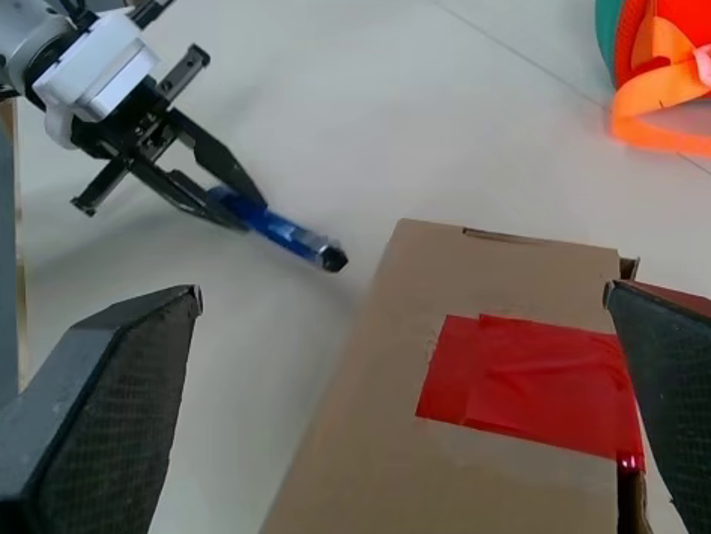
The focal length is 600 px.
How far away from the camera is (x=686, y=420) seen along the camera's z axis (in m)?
0.08

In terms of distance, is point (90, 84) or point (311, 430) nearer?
point (311, 430)

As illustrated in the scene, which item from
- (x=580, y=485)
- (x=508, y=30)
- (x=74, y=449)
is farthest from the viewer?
(x=508, y=30)

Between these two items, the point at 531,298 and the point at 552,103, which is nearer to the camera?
the point at 531,298

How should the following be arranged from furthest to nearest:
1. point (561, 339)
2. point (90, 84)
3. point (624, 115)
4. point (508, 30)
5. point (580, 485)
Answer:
1. point (508, 30)
2. point (624, 115)
3. point (90, 84)
4. point (561, 339)
5. point (580, 485)

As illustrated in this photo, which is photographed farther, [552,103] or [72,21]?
[552,103]

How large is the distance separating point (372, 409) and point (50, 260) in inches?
8.94

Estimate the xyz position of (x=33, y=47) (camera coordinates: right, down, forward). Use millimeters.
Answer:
(-158, -108, 292)

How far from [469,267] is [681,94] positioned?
23.9 centimetres

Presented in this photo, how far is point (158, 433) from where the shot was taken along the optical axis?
8.5 centimetres

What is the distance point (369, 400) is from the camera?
180mm

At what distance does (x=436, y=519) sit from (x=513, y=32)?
465 millimetres

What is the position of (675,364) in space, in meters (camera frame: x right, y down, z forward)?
(0.045, 0.014, 0.081)

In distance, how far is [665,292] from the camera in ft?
0.30

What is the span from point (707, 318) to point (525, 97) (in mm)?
381

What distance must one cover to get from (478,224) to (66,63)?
21.9cm

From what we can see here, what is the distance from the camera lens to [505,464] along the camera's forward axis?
15.9 cm

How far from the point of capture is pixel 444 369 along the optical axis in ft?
0.61

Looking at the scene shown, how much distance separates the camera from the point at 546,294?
8.12 inches

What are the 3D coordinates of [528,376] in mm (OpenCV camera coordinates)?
(53, 33, 180)

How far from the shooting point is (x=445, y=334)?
0.645 ft

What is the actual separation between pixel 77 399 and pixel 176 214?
293 mm

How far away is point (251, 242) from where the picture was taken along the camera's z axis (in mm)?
323
